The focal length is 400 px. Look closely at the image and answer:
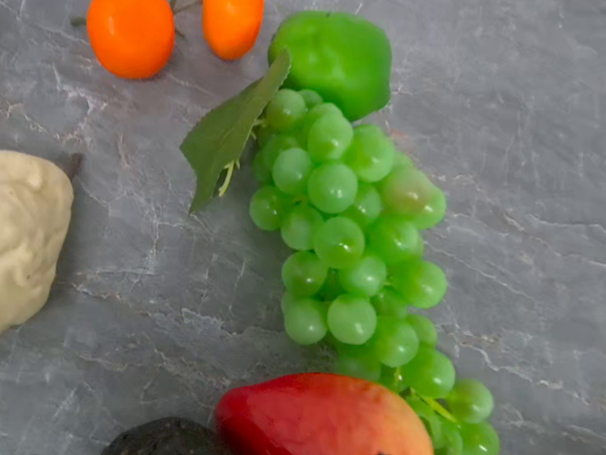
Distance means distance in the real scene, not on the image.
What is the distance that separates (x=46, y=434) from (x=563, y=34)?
1.379ft

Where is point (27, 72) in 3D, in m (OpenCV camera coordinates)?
(-0.144, -0.077, 0.183)

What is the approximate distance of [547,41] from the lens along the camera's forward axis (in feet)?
1.138

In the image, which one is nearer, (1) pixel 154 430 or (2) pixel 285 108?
(1) pixel 154 430

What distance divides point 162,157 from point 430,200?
127mm

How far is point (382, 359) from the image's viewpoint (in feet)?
0.542

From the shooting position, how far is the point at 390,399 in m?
0.143

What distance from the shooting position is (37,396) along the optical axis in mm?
139

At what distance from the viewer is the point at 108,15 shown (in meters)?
0.173

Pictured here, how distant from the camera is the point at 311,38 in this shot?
0.204 meters

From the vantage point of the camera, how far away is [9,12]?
0.624ft

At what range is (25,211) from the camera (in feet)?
0.394

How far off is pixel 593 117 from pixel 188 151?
0.287 m

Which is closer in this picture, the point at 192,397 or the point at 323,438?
the point at 323,438

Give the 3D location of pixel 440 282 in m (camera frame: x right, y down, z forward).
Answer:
(0.054, 0.022, 0.179)

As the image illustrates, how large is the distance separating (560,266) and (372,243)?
0.517ft

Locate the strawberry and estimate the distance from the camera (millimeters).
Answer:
(311,451), 128 millimeters

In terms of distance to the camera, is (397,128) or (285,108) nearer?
(285,108)
